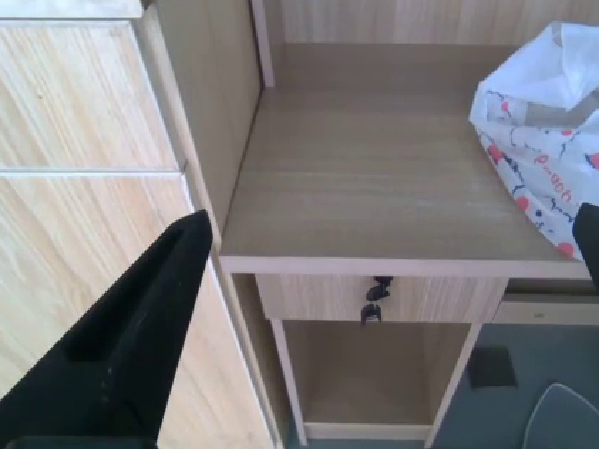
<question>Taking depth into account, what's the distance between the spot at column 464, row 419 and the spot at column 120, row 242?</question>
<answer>That's roughly 891 millimetres.</answer>
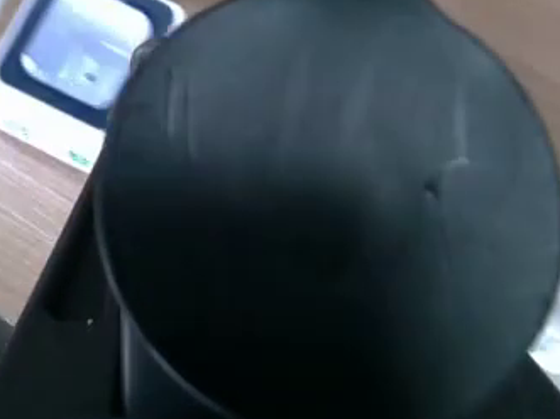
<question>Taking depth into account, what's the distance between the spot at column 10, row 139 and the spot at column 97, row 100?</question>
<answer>That's roughly 82 millimetres.</answer>
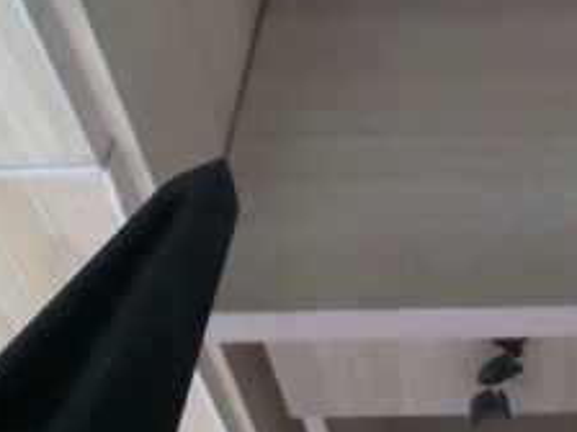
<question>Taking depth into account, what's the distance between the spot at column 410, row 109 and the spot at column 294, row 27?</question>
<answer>That's roughly 124 millimetres.</answer>
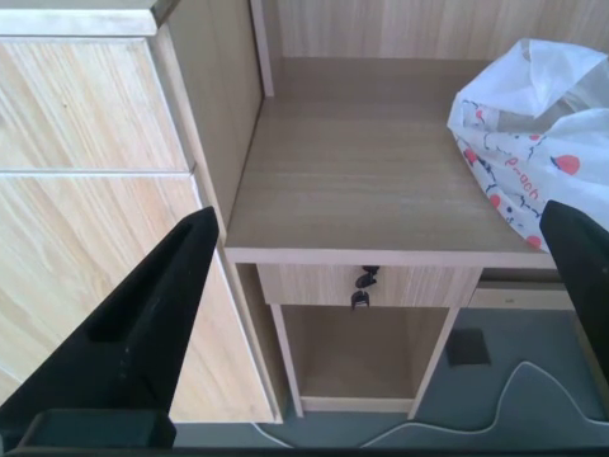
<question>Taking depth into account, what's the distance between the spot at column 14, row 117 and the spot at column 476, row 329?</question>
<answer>That's roughly 1141 millimetres.</answer>
